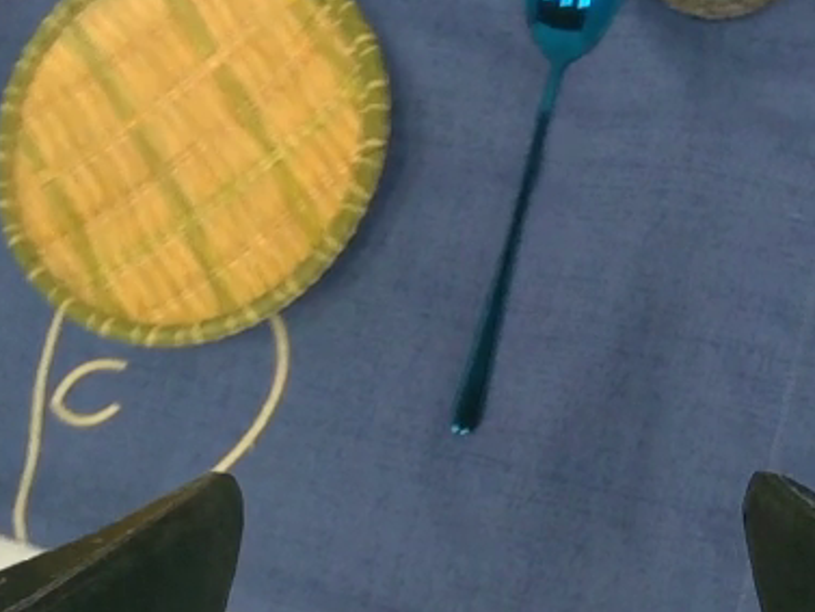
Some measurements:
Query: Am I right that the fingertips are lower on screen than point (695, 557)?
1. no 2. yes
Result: 1
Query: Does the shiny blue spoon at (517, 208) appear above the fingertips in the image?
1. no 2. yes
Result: 2
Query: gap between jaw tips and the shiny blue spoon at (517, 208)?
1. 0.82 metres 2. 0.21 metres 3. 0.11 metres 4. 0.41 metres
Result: 2
